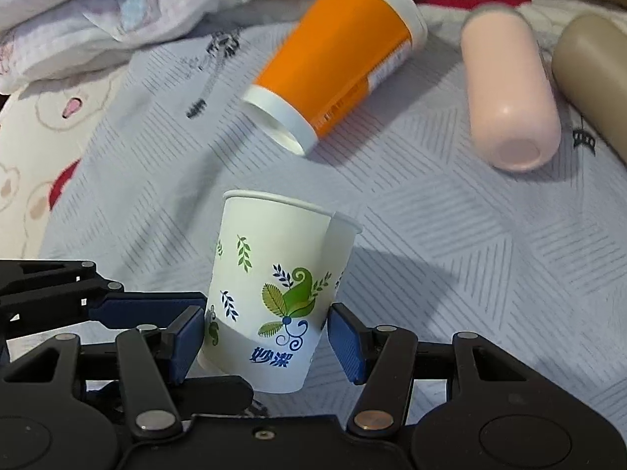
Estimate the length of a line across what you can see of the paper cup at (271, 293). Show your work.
Physical size ≈ 4.7 cm
Edges: (212, 274), (327, 311)
Size in pixels = √((327 - 212)² + (311 - 274)²) = 121 px
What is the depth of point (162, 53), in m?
0.39
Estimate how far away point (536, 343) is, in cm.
15.4
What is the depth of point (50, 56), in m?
0.41
